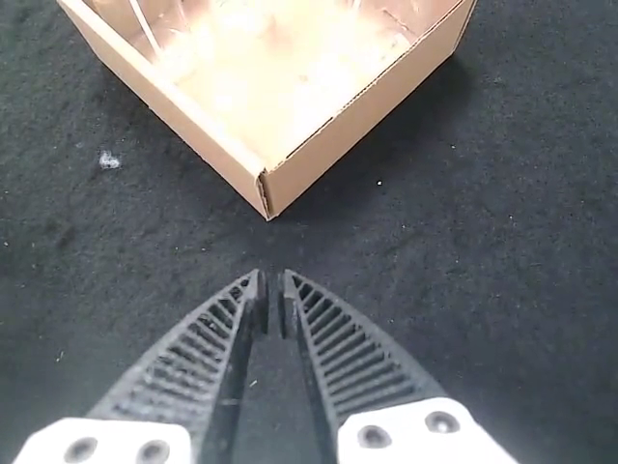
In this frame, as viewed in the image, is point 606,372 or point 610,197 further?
point 610,197

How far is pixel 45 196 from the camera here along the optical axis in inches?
9.31

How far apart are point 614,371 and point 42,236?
0.926 feet

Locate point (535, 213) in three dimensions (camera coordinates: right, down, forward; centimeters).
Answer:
(11.8, -0.7, 22.3)

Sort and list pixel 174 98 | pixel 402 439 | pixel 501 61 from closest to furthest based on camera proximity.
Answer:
pixel 402 439 → pixel 174 98 → pixel 501 61

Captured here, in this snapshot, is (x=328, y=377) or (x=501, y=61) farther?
(x=501, y=61)

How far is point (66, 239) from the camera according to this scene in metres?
0.23

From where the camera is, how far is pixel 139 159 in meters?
0.24

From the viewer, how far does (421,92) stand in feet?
0.82

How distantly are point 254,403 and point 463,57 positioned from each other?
0.730 feet

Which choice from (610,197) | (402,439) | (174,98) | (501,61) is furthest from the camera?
(501,61)

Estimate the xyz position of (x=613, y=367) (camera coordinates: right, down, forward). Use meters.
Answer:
(0.139, 0.063, 0.195)

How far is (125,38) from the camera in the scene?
26.0 centimetres

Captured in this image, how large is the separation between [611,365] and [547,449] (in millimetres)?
48

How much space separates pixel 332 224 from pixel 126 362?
0.387 ft

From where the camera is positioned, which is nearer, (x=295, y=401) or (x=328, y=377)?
(x=328, y=377)

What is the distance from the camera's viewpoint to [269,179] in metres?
0.18

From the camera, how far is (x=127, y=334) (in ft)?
0.68

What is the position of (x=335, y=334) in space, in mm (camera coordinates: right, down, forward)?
(8, 26, 105)

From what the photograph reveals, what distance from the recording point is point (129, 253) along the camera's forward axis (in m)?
0.22

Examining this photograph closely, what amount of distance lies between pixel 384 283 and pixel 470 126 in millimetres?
103

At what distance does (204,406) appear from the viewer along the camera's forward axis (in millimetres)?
84

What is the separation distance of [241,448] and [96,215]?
138mm
